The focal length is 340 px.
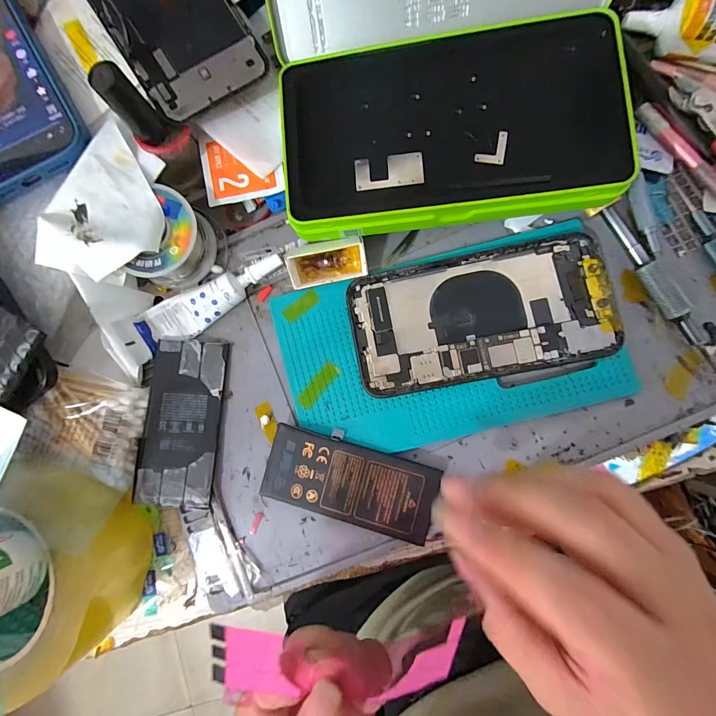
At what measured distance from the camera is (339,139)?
20.3 centimetres

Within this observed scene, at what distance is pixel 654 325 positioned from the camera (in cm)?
20.3

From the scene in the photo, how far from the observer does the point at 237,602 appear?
209 mm

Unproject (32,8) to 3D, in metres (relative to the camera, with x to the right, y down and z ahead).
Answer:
(-0.193, -0.207, 0.204)

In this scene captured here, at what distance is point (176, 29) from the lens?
0.678 ft

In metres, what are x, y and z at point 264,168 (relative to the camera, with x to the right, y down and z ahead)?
(-0.059, -0.120, 0.216)

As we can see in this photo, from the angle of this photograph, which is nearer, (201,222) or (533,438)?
(533,438)

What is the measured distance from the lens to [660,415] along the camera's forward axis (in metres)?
0.198

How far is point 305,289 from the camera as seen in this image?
219 millimetres

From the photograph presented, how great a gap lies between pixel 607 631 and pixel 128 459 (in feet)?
0.793

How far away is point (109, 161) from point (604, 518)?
0.300 meters

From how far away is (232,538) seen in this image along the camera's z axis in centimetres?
21.1

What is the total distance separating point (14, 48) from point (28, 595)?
0.976 ft

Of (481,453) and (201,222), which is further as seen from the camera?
(201,222)

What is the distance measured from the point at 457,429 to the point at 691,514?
75.4cm

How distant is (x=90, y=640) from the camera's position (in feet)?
0.650

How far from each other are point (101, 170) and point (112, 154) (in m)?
0.011

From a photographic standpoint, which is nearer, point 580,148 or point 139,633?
point 580,148

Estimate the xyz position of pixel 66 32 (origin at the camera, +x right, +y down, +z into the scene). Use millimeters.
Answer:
(-174, -195, 205)

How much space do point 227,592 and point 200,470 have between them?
7.7cm

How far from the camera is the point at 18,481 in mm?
187
